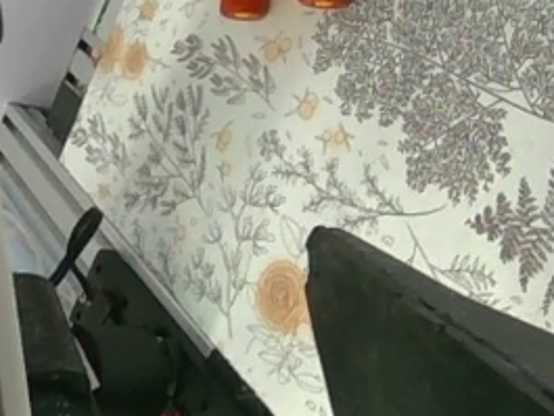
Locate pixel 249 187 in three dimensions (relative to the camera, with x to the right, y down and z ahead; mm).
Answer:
(-18, -13, 543)

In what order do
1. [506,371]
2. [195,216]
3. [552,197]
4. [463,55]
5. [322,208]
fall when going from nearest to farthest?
[506,371] < [552,197] < [463,55] < [322,208] < [195,216]

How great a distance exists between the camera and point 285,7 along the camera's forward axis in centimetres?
53.7

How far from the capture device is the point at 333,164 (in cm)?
50.1

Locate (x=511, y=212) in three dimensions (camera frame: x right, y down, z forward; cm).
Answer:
(9.8, 0.1, 42.7)

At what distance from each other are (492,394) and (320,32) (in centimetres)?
43.8

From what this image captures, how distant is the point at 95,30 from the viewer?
0.716m

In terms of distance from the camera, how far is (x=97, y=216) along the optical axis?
580mm

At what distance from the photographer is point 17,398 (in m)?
0.149

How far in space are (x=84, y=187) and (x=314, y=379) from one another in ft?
0.842

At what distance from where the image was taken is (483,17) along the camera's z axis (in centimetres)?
44.6

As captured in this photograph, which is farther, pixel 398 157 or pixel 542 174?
pixel 398 157

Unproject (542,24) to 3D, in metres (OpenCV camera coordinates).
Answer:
(0.112, -0.081, 0.425)

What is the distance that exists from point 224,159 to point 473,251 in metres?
0.177

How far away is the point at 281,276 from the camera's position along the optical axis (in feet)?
1.701

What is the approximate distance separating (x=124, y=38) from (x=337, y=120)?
220 mm

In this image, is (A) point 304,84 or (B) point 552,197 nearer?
(B) point 552,197

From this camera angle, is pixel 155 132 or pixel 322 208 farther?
pixel 155 132

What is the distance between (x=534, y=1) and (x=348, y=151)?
0.385 ft

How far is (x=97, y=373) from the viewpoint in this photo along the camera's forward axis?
516 mm

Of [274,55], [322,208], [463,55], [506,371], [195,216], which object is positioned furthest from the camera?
[195,216]

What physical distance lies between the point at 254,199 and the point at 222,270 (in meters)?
0.048

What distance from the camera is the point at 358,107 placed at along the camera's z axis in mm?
492
